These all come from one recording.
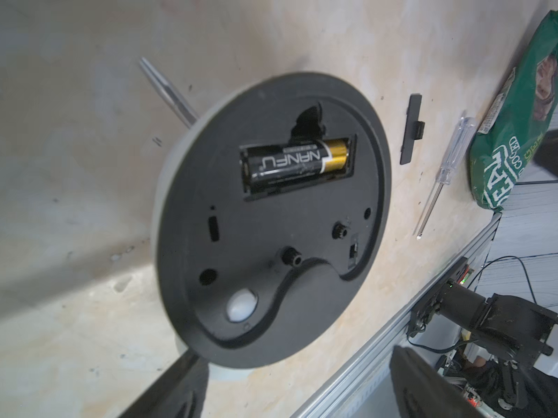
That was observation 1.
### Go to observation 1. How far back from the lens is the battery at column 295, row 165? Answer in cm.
8.2 cm.

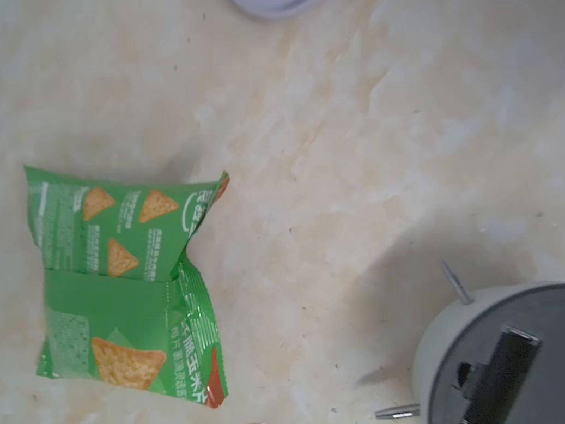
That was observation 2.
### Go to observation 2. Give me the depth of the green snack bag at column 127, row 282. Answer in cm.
16.7 cm.

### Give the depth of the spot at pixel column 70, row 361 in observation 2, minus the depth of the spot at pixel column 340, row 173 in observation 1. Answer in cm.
7.9 cm.

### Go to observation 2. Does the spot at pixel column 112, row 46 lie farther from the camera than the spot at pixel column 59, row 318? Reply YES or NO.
YES.

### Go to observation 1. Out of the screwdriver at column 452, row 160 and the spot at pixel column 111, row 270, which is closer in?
The spot at pixel column 111, row 270.

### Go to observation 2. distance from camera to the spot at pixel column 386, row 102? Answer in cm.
22.3 cm.

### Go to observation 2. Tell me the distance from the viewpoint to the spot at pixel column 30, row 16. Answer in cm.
22.9 cm.

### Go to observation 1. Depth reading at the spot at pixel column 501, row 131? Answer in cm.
28.4 cm.

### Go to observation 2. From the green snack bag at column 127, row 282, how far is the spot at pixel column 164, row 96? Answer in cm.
11.5 cm.

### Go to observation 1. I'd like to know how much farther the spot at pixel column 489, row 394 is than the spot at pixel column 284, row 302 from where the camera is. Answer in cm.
73.9 cm.

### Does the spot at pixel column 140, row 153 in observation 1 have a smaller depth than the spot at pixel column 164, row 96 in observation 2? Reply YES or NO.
YES.

